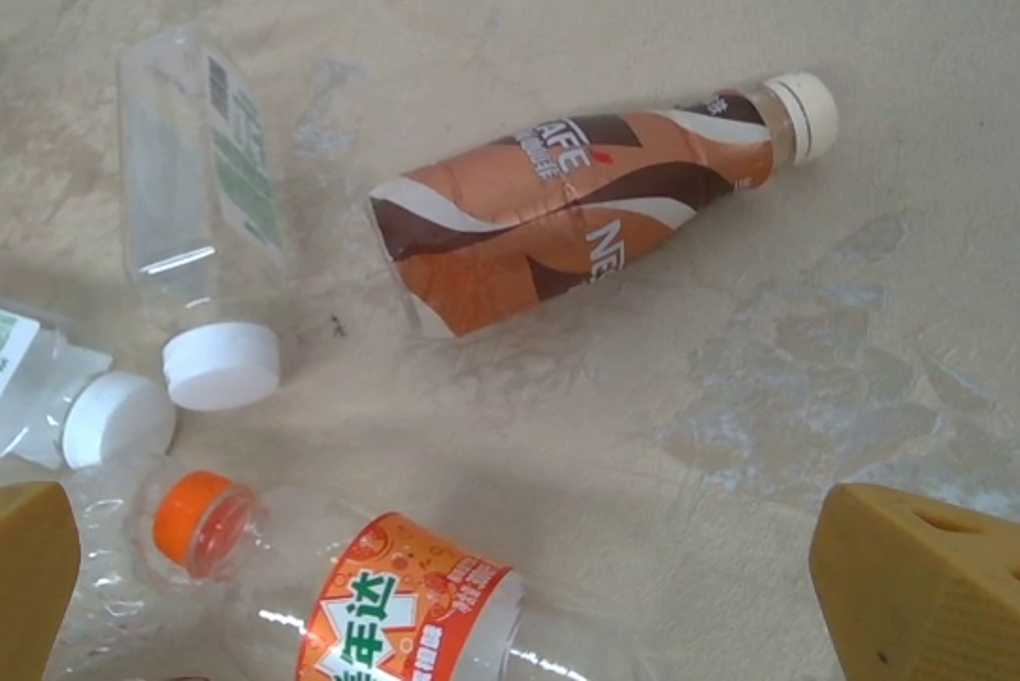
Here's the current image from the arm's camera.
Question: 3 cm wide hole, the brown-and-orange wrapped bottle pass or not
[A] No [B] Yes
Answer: [A]

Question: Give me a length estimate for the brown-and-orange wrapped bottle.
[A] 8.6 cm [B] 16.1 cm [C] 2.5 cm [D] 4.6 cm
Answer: [B]

